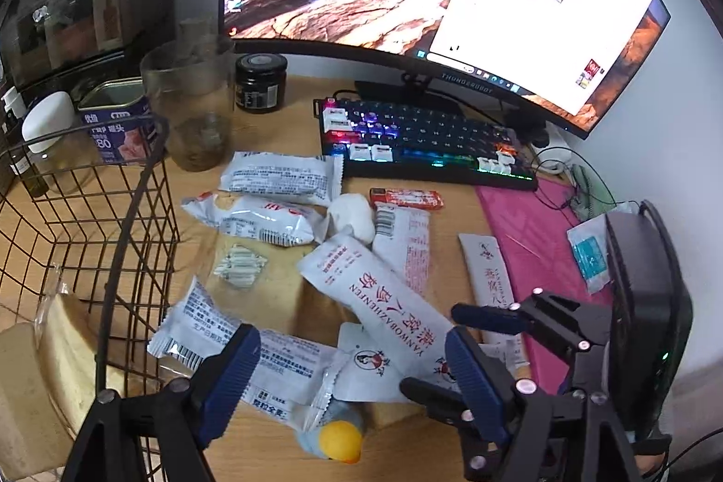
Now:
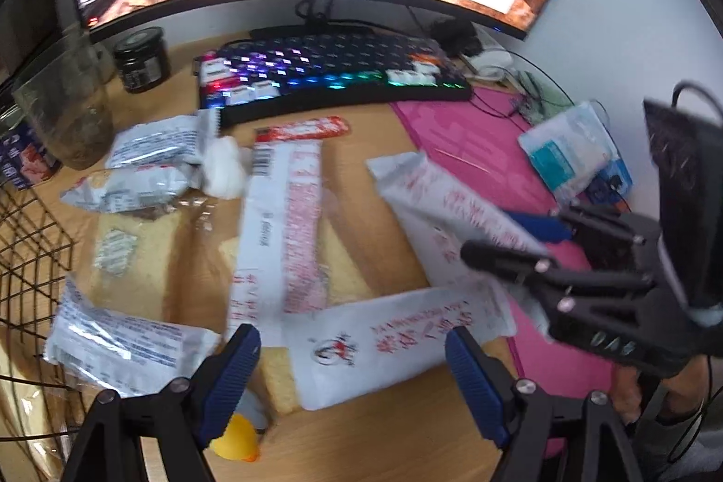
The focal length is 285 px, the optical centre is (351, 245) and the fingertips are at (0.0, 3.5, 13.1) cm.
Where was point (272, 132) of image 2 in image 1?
[387, 195]
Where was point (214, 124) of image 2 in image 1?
[339, 174]
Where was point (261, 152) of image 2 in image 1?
[383, 213]
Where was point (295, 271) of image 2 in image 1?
[411, 321]
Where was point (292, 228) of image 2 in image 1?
[409, 286]
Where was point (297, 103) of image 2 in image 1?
[404, 171]
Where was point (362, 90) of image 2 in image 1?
[456, 171]
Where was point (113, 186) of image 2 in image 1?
[239, 213]
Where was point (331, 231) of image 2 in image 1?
[432, 292]
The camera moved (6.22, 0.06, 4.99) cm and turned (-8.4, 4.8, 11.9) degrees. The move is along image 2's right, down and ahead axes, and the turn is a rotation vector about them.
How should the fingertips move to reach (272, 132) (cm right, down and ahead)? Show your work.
Match in image 1: (387, 195)
Lens distortion: too large to triangulate
Depth by eye ≈ 21.7 cm
Right of the camera ≈ -6.5 cm
Down from the camera ≈ -9.4 cm
From the fingertips = (right, down, depth) − fingertips = (-6.5, -9.4, 21.7) − (0.0, 3.5, 13.1) = (-6.5, -12.9, 8.6) cm
Would the fingertips close on that exact spot? no
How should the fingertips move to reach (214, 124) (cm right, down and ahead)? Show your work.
Match in image 1: (339, 174)
Lens distortion: too large to triangulate
Depth by eye ≈ 19.9 cm
Right of the camera ≈ -11.2 cm
Down from the camera ≈ -9.9 cm
From the fingertips = (right, down, depth) − fingertips = (-11.2, -9.9, 19.9) − (0.0, 3.5, 13.1) = (-11.2, -13.4, 6.8) cm
Would the fingertips close on that exact spot? no
